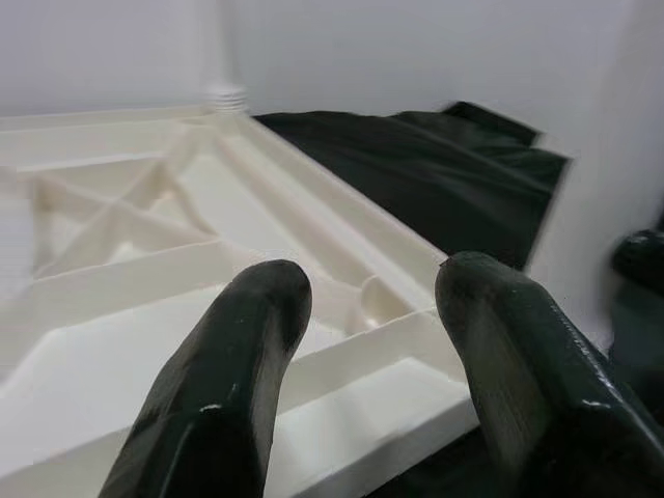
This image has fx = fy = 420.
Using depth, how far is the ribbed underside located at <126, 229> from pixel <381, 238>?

About 0.175 meters.

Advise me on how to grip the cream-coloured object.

Pinch one of its raised ribs or its rim between the two fingers.

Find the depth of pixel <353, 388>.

Approximately 0.194 meters.

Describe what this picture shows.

Two dark, glossy gripper fingers reach toward a cream-coloured plastic piece with raised ribs, with black material and a pale wall behind it.

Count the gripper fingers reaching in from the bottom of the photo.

There are two gripper fingers.

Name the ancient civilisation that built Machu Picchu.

The Inca

